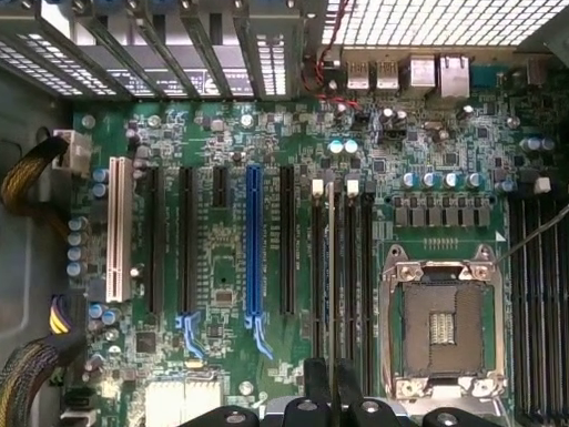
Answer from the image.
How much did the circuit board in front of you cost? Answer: I can't tell from the photo.
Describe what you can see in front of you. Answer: I'm looking down into an open computer case with a green motherboard inside. A square processor socket sits towards the right, with long memory slots on both sides of it, and expansion slots, including a blue one and a white one, are further left. Bundled cables run along the left side, and my dark gripper is at the bottom edge.
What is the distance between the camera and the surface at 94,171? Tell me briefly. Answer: I'd say 26.8 cm.
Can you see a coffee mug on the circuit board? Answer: No, there's no mug.
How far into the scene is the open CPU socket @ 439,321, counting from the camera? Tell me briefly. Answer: Estimated at 26.9 cm.
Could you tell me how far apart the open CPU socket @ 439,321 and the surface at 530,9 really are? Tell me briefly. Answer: That's roughly 17.8 cm.
